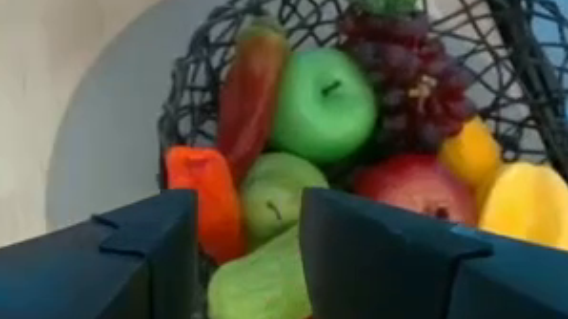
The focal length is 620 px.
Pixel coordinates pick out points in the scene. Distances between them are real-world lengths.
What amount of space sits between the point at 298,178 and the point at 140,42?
0.182 metres

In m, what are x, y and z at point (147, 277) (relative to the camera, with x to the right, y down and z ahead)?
(-0.014, 0.012, 0.063)

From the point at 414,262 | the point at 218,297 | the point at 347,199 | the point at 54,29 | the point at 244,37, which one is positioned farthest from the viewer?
the point at 54,29

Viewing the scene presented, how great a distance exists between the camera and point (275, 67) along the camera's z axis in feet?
1.256

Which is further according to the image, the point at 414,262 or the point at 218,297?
the point at 218,297

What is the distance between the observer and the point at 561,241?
1.307 ft

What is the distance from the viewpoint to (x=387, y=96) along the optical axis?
0.401 metres

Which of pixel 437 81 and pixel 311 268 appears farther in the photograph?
pixel 437 81

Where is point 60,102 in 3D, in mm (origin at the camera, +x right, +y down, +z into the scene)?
(-167, -42, 441)

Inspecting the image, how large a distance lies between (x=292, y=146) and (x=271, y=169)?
0.036 meters

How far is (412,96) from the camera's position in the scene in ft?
1.304

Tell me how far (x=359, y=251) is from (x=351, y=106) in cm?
32.0

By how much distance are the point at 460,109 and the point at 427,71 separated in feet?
0.100

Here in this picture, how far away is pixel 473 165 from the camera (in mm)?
413

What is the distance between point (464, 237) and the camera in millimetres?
74

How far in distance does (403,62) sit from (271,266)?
0.158 meters

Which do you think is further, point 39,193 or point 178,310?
point 39,193

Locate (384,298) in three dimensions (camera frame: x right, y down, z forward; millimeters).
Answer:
(12, 17, 82)

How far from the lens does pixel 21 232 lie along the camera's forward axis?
407 mm

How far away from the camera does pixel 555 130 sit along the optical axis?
503 mm

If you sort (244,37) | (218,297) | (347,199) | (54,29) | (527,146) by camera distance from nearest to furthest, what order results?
1. (347,199)
2. (218,297)
3. (244,37)
4. (54,29)
5. (527,146)

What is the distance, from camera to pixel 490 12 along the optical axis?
22.18 inches

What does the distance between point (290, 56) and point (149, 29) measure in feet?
0.456
